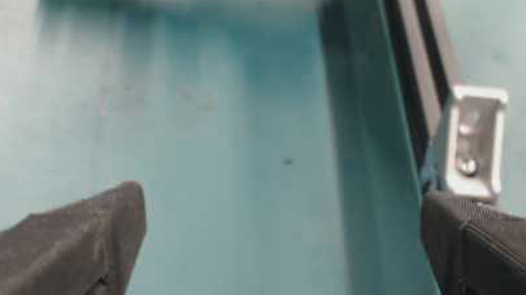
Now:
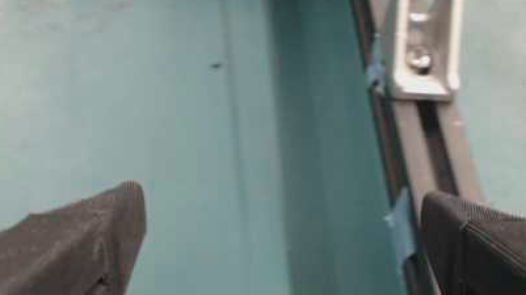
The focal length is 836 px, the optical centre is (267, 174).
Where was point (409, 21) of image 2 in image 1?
[458, 133]
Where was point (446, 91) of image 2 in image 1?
[490, 193]
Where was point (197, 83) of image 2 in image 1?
[272, 176]
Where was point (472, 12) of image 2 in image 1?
[511, 122]
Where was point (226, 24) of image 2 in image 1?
[296, 124]
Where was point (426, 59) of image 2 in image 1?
[473, 165]
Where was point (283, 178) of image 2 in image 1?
[347, 262]
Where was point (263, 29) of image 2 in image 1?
[327, 130]
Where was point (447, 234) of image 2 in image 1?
on the gripper
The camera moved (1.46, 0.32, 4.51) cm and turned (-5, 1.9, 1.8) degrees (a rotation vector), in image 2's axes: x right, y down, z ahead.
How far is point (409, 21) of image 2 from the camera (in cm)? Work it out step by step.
In image 1: (458, 133)
Lens distortion: small
Corrected for the turn = (458, 133) rotated by (5, -1.9, -1.8) degrees = (428, 54)
Parallax in y = 54 - 21 = 33 px
Pixels from centre = 54 - 174 = -120 px
Depth = (focal length * move down - pixels from centre * move ahead) / parallax = (836 * 0.32 - (-120) * 4.51) / 33 = (267.52 - (-541.2)) / 33 = 808.72 / 33 = 24.5 cm
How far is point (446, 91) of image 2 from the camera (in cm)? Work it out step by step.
In image 1: (490, 193)
Lens distortion: small
Corrected for the turn = (490, 193) rotated by (5, -1.9, -1.8) degrees = (460, 114)
Parallax in y = 114 - 91 = 23 px
Pixels from centre = 114 - 174 = -60 px
Depth = (focal length * move down - pixels from centre * move ahead) / parallax = (836 * 0.32 - (-60) * 4.51) / 23 = (267.52 - (-270.6)) / 23 = 538.12 / 23 = 23.4 cm
